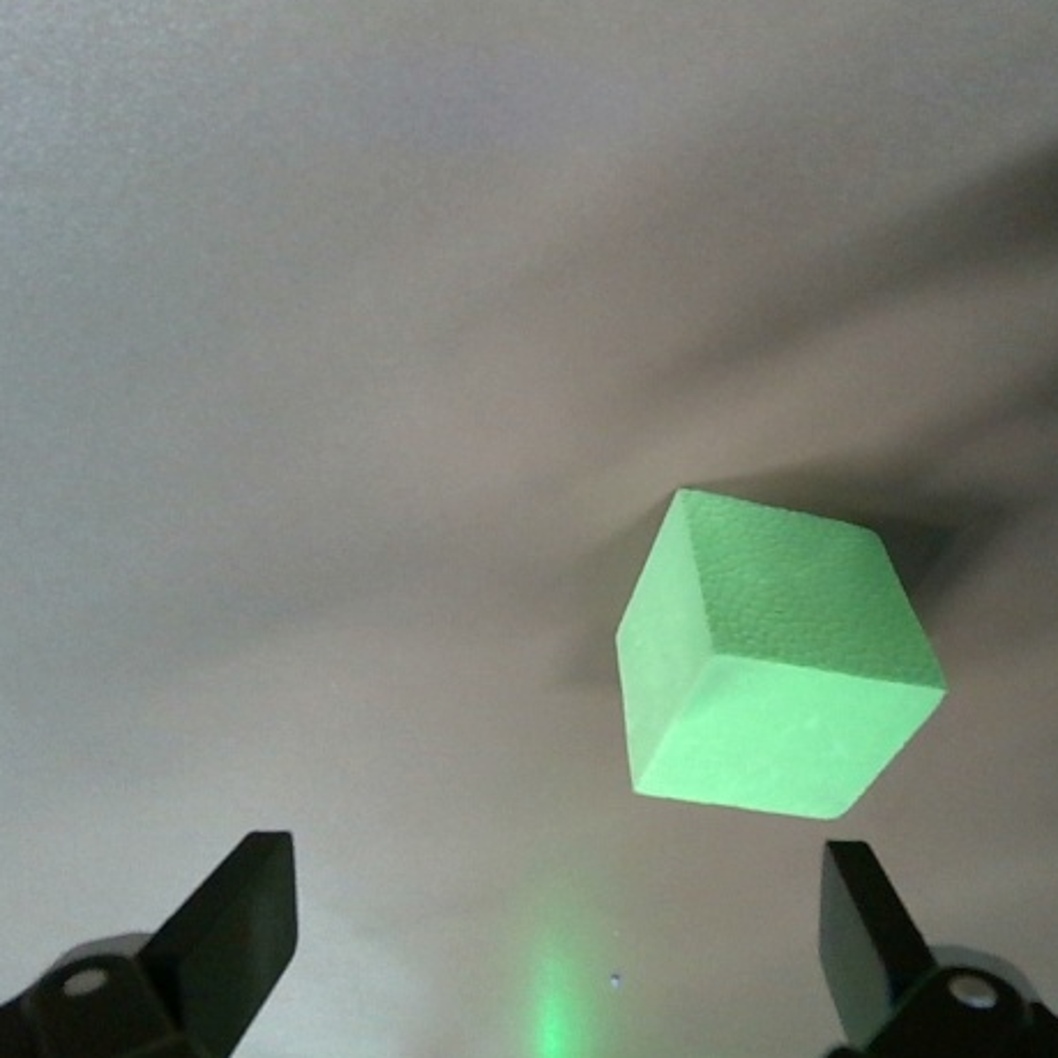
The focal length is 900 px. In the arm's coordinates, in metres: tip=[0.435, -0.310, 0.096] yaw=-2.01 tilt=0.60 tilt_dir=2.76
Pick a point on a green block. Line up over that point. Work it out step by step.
Green block: pixel (780, 674)
Where the gripper would land: (556, 527)
Offset right in the image ≈ 0.050 m
Offset up in the image ≈ 0.001 m
Image right, in the arm's axes = (cos(yaw), sin(yaw)) = (cos(-2.01), sin(-2.01)) = (-0.425, -0.905)
Image up, in the arm's axes = (-sin(yaw), cos(yaw)) = (0.905, -0.425)
Move = offset right * image right + offset up * image up = 0.050 * (-0.425, -0.905) + 0.001 * (0.905, -0.425) = (-0.020, -0.046) m
Target = tip + move = (0.435, -0.310) + (-0.020, -0.046) = (0.415, -0.356) m
Distance to move = sqrt((-0.020)^2 + (-0.046)^2) = 0.050 m
Already lined up (within 0.02 m)? 0.050 >= 0.02, so no
